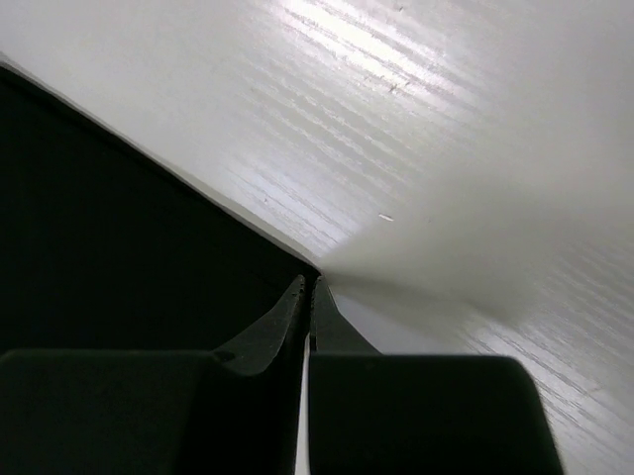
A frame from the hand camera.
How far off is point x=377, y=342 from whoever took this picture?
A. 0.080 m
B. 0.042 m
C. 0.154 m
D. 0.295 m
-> C
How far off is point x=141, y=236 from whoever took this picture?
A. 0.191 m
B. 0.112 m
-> A
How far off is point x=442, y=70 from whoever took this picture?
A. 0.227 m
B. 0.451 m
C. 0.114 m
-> C
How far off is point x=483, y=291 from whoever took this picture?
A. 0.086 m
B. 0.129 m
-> B
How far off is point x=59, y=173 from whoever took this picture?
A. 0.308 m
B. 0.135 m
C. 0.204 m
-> C
